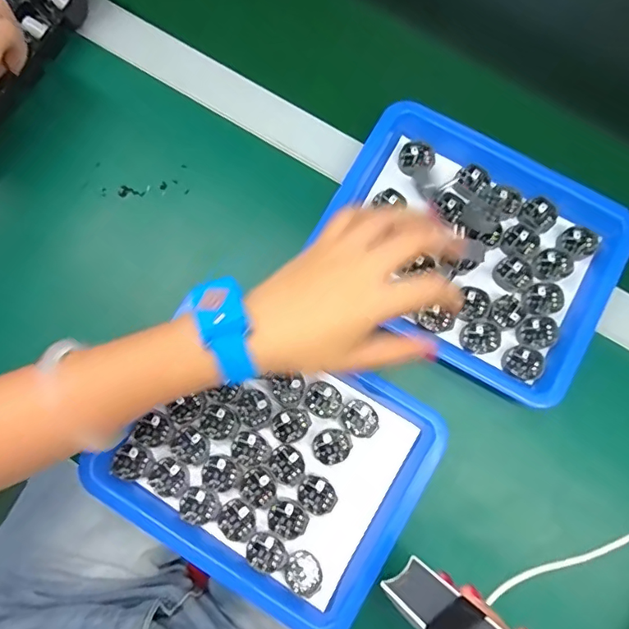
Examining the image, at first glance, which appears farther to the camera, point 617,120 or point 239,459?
point 617,120

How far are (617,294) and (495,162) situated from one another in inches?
5.75

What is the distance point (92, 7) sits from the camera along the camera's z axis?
1.365 ft

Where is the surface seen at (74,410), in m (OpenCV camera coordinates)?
(-0.132, 0.053, 0.267)

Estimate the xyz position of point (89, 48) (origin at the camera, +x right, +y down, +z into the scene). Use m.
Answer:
(-0.203, -0.239, 0.437)

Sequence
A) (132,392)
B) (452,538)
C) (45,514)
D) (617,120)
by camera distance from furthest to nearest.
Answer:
1. (617,120)
2. (45,514)
3. (452,538)
4. (132,392)

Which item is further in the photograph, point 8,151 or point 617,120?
point 617,120

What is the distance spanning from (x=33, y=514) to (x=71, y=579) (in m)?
0.07

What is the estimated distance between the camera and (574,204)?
1.283 ft

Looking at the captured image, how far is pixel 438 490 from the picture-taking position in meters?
0.37

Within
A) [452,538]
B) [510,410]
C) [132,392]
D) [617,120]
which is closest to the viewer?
[132,392]

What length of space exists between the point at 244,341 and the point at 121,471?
164 mm

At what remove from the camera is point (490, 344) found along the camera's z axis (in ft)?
1.22

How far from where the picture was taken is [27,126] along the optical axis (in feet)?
1.41

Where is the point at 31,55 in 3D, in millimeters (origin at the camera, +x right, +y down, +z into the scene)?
(-232, -212, 398)

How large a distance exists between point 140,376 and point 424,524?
23.2 cm

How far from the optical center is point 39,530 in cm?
42.8

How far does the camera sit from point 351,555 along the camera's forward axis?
1.141 feet

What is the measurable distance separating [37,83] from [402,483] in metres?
0.45

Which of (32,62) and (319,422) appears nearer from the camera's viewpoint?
(319,422)

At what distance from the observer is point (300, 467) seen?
35.5 centimetres

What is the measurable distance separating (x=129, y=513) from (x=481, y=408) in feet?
0.92

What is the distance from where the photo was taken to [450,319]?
1.223 feet
